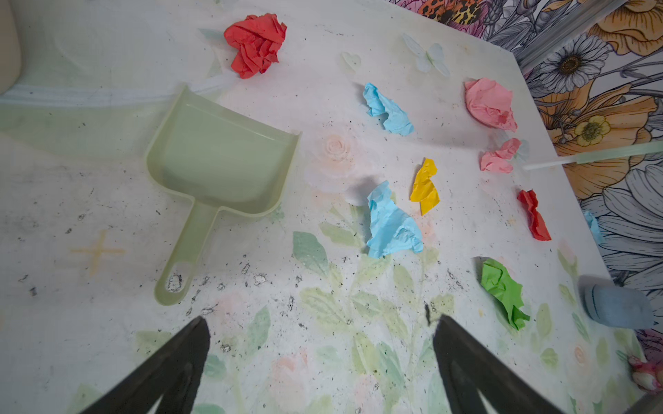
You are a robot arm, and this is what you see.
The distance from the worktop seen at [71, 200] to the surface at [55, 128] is 6.3 centimetres.
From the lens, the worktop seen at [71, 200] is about 18.5 centimetres away.
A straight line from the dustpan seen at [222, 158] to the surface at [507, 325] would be 41.3 centimetres long.
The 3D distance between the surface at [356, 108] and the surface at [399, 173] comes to 10.6 centimetres.
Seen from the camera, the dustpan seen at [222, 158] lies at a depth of 24.0 centimetres.
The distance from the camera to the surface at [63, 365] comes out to 15.7 centimetres.
